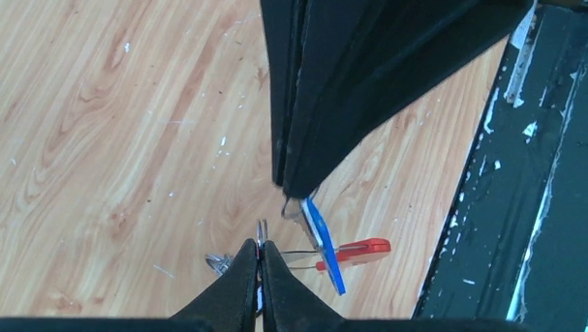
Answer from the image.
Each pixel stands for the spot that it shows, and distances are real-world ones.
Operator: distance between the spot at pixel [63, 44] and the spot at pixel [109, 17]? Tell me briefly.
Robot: 2.3 inches or so.
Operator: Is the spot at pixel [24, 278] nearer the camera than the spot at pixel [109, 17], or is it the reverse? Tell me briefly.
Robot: The spot at pixel [24, 278] is nearer the lens.
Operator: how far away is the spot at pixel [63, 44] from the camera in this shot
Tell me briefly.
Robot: Looks like 17.4 inches.
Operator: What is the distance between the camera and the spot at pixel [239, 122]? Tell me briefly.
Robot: 15.8 inches from the camera.
